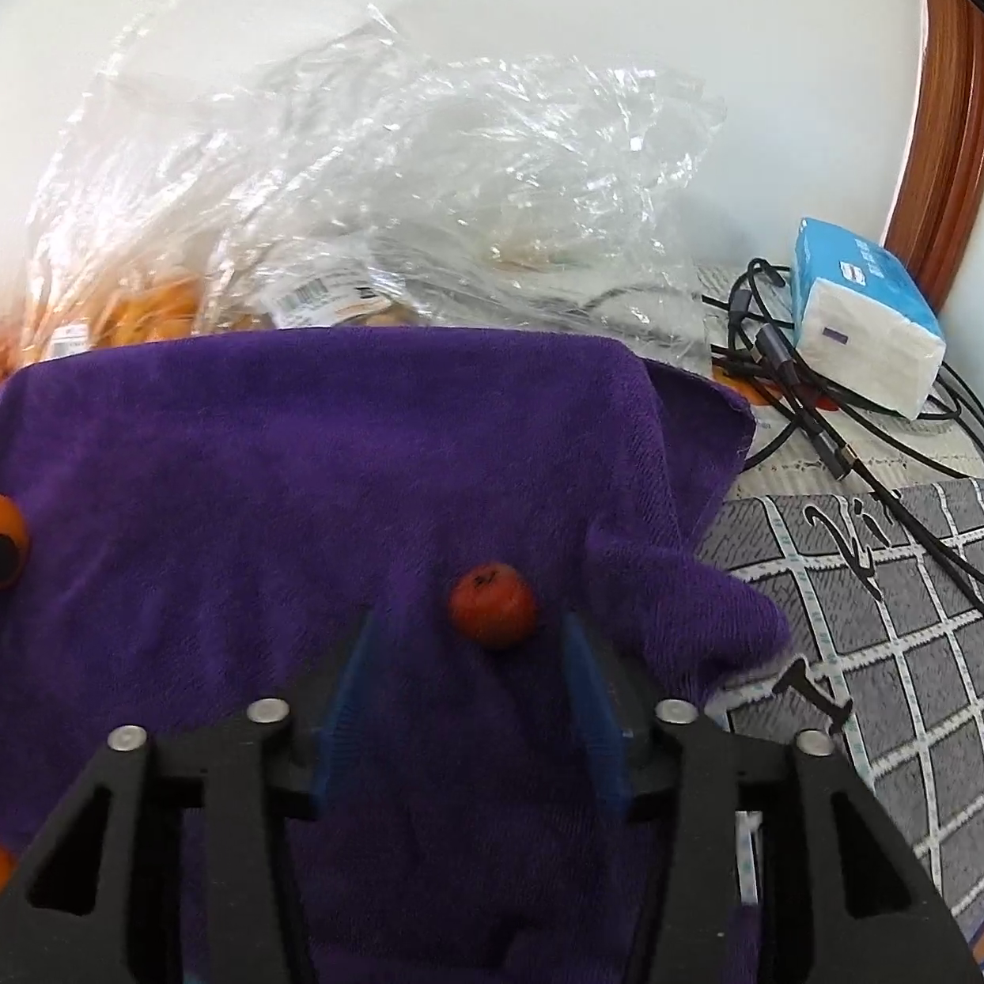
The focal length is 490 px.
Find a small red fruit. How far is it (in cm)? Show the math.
Pixel: (491, 603)
Edge pixels: (468, 572), (516, 643)
Apparent size = √((516 - 468)² + (643 - 572)²) = 86 px
True size ≈ 2.3 cm
Distance = focal length × true size / apparent size = 490 × 2.3 / 86 = 13.1 cm
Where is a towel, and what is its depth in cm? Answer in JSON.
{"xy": [302, 469], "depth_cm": 17.4}
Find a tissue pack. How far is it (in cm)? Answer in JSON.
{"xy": [865, 322], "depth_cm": 17.7}
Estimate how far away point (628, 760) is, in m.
0.067
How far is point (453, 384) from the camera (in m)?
0.174
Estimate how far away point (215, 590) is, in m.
0.144
